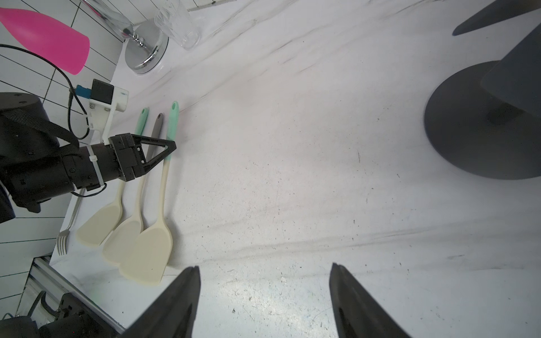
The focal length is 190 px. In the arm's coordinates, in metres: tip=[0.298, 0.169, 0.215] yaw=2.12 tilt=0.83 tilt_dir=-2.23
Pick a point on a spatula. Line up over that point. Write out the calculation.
Spatula: at (141, 268)
Going straight down, the gripper lands at: (313, 247)
Error right in the image ≈ -0.329 m
Error up in the image ≈ -0.047 m
Image right, in the arm's axes = (cos(yaw), sin(yaw)) = (cos(2.12), sin(2.12)) = (-0.522, 0.853)
Image up, in the arm's axes = (-sin(yaw), cos(yaw)) = (-0.853, -0.522)
Move = error right × image right + error up × image up = -0.329 × (-0.522, 0.853) + (-0.047) × (-0.853, -0.522) = (0.212, -0.256) m
Target = tip + move = (0.298, 0.169) + (0.212, -0.256) = (0.510, -0.087) m
Length of the move = √(0.212² + (-0.256)²) = 0.332 m
Lined up before moving (within 0.02 m)? 0.332 ≥ 0.02, so no
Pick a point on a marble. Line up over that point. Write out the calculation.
Marble: at (310, 178)
Going straight down, the gripper lands at: (313, 247)
Error right in the image ≈ 0.003 m
Error up in the image ≈ 0.094 m
Image right, in the arm's axes = (cos(yaw), sin(yaw)) = (cos(2.12), sin(2.12)) = (-0.522, 0.853)
Image up, in the arm's axes = (-sin(yaw), cos(yaw)) = (-0.853, -0.522)
Move = error right × image right + error up × image up = 0.003 × (-0.522, 0.853) + 0.094 × (-0.853, -0.522) = (-0.082, -0.047) m
Target = tip + move = (0.298, 0.169) + (-0.082, -0.047) = (0.216, 0.122) m
Length of the move = √((-0.082)² + (-0.047)²) = 0.095 m
Lined up before moving (within 0.02 m)? 0.095 ≥ 0.02, so no
